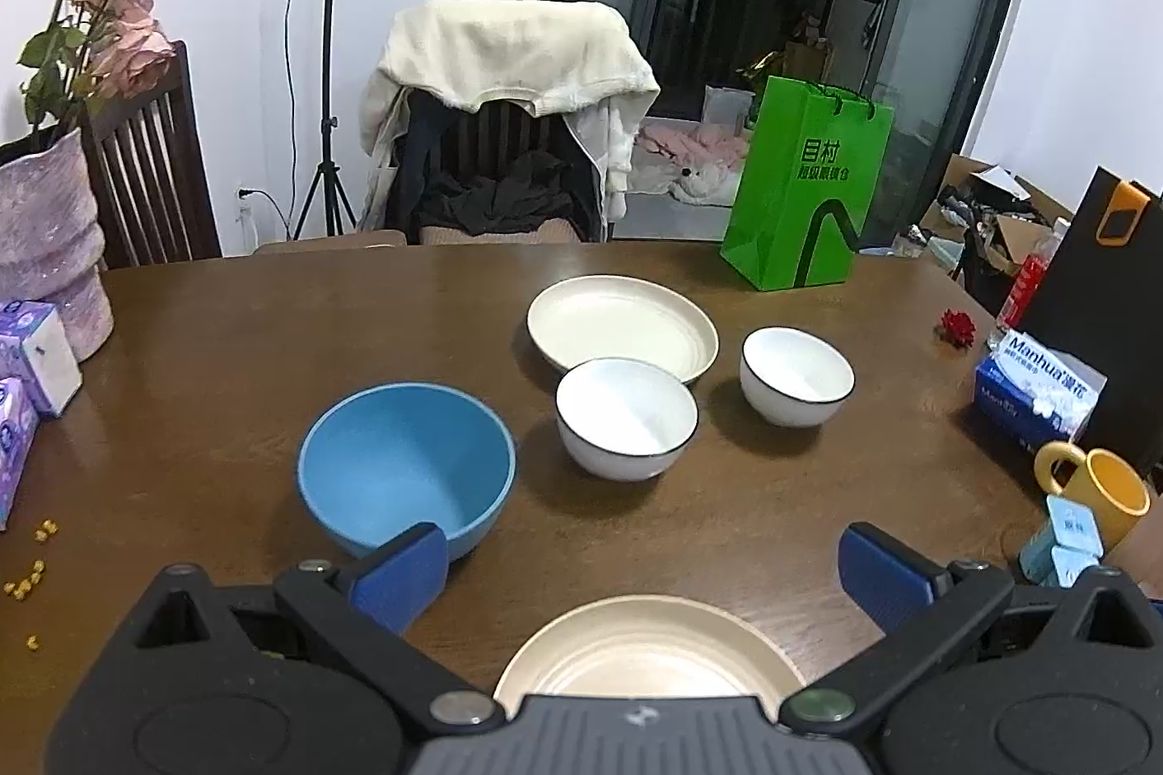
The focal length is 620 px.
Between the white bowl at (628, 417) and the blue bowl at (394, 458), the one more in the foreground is the blue bowl.
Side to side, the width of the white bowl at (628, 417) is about 117 mm.
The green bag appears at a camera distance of 725 mm.
